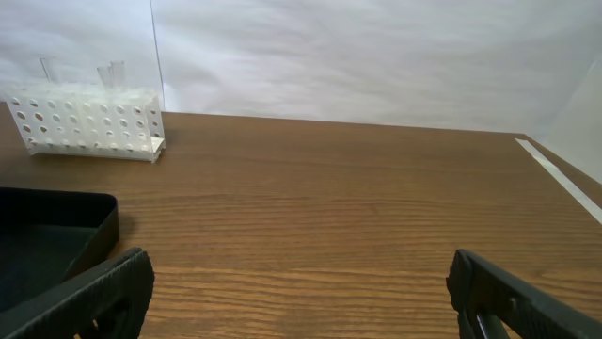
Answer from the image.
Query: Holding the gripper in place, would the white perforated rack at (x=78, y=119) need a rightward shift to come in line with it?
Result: yes
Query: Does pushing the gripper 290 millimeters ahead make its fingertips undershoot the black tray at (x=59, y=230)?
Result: no
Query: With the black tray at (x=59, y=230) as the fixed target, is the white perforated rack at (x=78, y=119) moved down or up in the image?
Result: down
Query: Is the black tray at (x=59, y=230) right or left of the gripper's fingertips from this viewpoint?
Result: left
